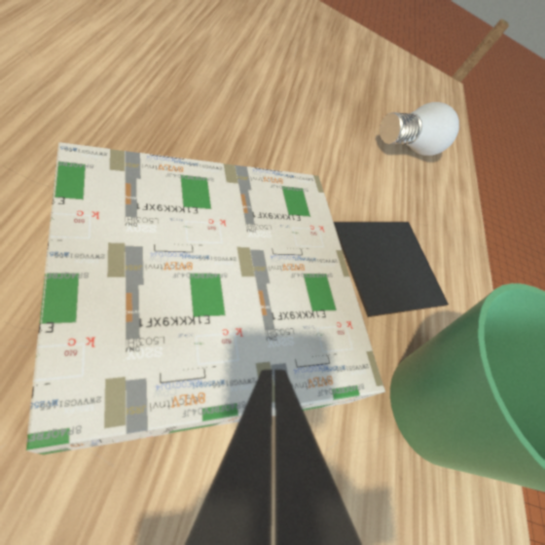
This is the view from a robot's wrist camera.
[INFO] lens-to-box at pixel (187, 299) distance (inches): 6.1
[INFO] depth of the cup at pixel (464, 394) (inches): 5.8
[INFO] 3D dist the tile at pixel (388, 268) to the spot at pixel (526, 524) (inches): 6.5
